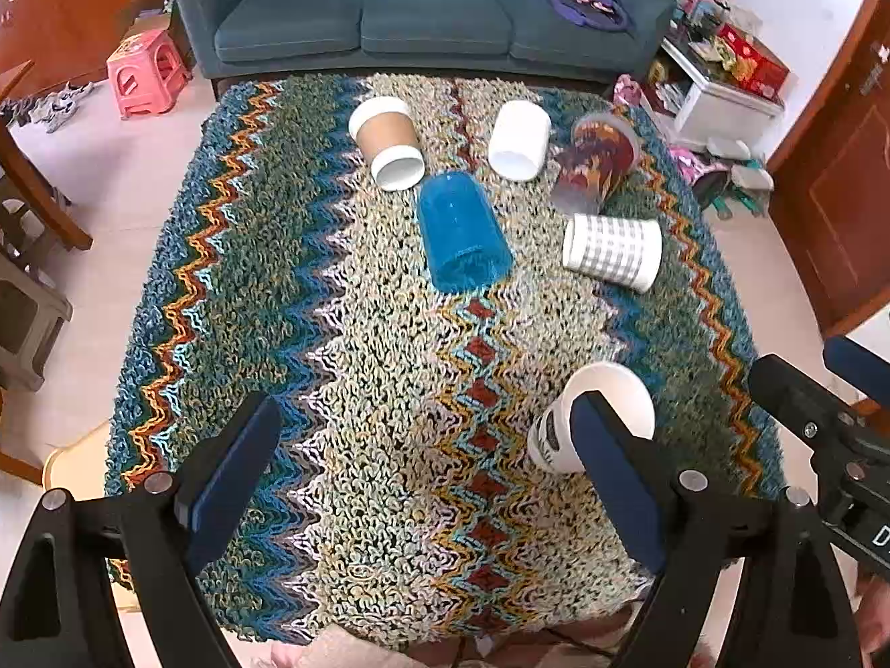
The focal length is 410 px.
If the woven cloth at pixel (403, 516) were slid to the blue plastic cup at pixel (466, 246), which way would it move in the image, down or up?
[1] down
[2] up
2
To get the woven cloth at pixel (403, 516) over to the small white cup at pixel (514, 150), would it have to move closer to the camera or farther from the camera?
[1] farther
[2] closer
1
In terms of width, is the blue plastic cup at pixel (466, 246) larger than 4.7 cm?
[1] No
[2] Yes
2
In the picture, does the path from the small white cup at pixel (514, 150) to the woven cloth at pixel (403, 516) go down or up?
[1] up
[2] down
2
